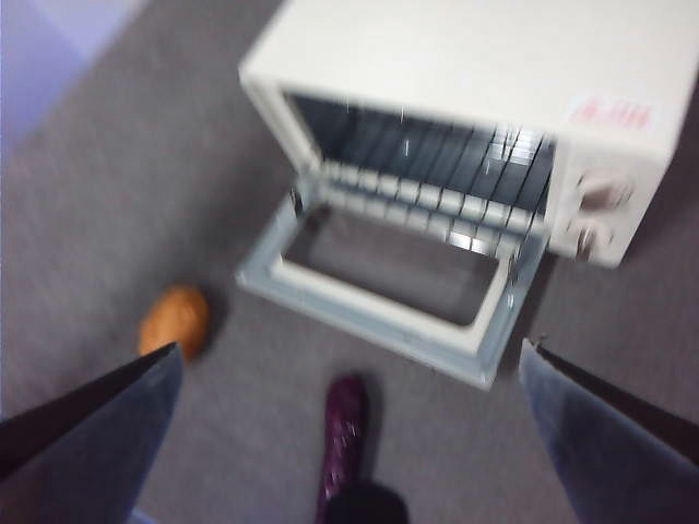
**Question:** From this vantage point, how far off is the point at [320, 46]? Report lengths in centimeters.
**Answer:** roughly 43.0 centimeters

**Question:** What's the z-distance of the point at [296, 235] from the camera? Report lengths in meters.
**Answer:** roughly 0.594 meters

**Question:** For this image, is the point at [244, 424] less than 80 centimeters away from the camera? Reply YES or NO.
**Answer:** YES

